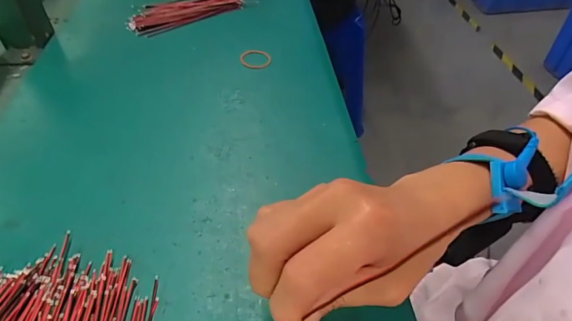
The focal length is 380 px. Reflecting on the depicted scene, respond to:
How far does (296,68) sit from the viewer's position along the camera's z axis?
39.7cm

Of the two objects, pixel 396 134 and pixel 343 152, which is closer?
pixel 343 152

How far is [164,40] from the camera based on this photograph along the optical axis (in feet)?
1.434

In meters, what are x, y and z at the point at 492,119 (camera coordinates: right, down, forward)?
(0.815, -0.164, 1.515)

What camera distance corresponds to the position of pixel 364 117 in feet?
4.681

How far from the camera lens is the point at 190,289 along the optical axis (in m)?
0.234

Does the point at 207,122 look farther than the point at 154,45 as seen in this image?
No

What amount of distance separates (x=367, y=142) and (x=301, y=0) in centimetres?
96.8

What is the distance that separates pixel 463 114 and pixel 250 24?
1312 mm

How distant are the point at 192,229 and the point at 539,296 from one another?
0.202m

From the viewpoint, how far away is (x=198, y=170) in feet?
0.981

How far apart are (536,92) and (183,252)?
1.743 m

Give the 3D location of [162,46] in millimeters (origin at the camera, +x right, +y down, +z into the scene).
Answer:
(-137, -127, 426)

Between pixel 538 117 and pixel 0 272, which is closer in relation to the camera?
pixel 0 272

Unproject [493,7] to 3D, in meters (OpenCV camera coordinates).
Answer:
(1.141, -0.843, 2.109)

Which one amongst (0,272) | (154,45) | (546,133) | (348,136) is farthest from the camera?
(154,45)

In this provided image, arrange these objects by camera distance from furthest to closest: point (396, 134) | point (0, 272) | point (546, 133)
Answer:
1. point (396, 134)
2. point (546, 133)
3. point (0, 272)

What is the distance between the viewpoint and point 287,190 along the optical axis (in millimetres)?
288

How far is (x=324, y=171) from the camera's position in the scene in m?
0.301

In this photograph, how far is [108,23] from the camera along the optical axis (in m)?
0.467

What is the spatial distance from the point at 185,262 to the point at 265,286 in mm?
103

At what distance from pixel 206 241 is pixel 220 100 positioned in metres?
0.150

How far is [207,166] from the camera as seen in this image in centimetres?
30.3
